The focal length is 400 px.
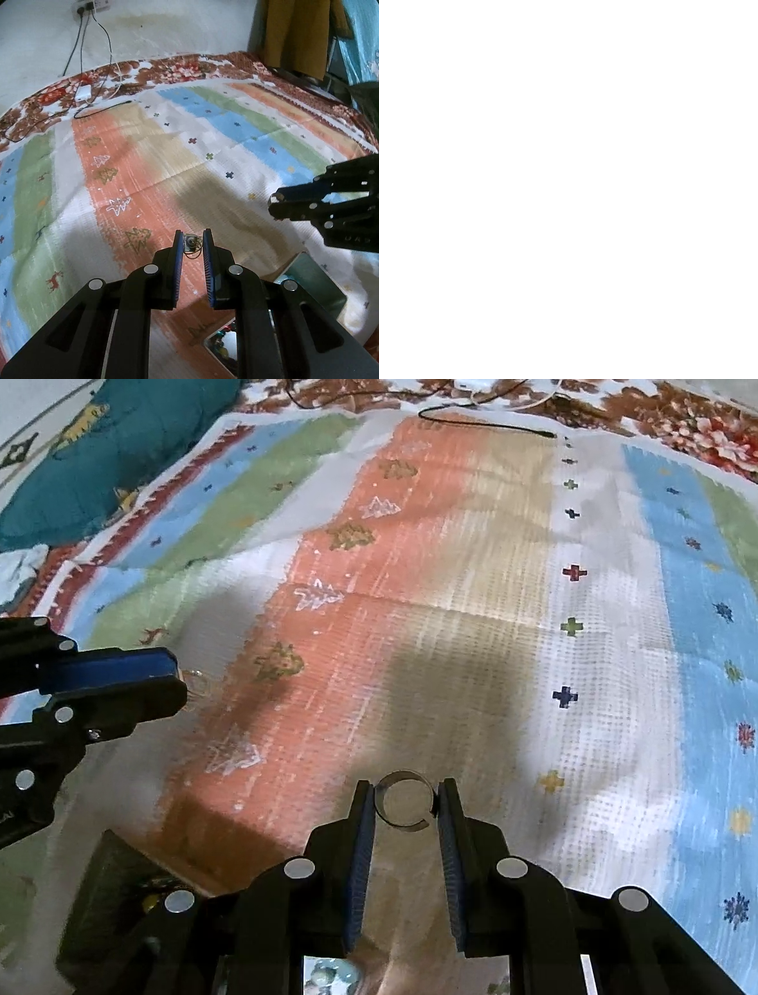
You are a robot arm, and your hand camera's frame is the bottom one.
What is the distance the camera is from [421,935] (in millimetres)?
166

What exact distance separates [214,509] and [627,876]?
0.525 meters

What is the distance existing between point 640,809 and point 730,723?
0.105m

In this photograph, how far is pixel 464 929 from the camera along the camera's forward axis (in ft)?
0.217

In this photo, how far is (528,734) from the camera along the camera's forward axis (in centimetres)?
21.7

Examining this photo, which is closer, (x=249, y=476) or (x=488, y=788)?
(x=488, y=788)

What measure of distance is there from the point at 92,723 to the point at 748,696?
1.239ft

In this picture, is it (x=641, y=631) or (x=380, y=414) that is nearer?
(x=641, y=631)

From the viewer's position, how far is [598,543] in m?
0.296

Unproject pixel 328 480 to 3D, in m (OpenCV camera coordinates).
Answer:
(-0.062, -0.237, 0.407)

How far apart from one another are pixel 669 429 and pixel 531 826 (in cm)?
70.7

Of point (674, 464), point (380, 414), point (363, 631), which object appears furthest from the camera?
point (380, 414)

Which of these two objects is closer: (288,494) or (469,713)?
(469,713)

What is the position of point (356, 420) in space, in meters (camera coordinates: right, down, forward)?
(-0.044, -0.411, 0.509)

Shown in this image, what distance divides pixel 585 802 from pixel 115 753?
1.037 feet

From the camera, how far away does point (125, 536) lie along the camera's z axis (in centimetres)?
44.4

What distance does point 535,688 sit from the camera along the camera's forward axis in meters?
0.232

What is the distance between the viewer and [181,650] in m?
0.293

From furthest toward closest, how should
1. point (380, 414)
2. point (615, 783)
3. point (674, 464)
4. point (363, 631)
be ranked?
point (380, 414) → point (674, 464) → point (363, 631) → point (615, 783)

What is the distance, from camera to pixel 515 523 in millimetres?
324

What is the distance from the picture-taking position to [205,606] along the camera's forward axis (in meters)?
0.316

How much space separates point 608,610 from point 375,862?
0.235 m

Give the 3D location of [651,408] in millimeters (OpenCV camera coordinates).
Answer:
(473, -513, 449)
